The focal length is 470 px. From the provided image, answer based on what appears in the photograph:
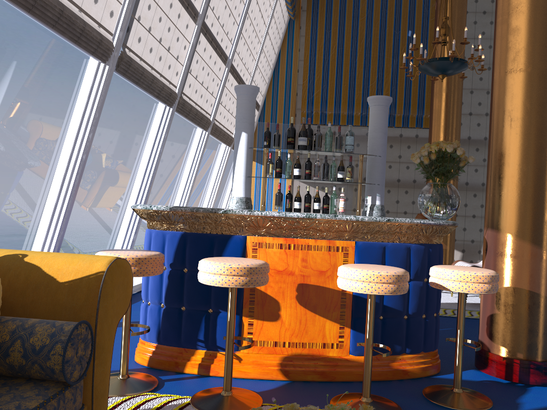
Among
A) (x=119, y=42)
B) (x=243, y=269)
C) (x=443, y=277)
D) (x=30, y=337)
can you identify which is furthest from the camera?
(x=119, y=42)

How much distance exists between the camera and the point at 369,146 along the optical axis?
446cm

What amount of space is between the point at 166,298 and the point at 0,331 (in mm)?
1488

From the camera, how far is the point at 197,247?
9.96 ft

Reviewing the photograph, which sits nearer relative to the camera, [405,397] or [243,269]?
[243,269]

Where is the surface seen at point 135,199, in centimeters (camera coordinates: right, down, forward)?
(-164, -12, 526)

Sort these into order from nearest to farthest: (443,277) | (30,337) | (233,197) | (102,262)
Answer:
(30,337) < (102,262) < (443,277) < (233,197)

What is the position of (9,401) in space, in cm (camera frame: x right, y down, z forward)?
(-84, 59, 146)

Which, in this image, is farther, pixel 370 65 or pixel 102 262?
pixel 370 65

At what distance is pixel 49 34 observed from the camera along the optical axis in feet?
75.4

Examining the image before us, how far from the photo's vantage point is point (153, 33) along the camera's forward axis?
4337mm

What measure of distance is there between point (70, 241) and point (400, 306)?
23.6 metres

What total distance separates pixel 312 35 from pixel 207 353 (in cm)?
793

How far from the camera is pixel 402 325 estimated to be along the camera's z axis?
313 cm

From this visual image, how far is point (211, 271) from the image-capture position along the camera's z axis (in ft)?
8.03

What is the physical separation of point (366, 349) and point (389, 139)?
24.3 feet

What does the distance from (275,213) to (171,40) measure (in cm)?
271

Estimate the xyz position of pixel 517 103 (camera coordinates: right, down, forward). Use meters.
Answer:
(1.58, -0.72, 3.21)

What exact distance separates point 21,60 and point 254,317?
23613 mm

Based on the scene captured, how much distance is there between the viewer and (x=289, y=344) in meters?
3.02

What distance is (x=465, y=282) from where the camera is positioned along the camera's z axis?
2671 millimetres

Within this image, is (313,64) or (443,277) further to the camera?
(313,64)

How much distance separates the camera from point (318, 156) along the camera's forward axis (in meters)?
4.25
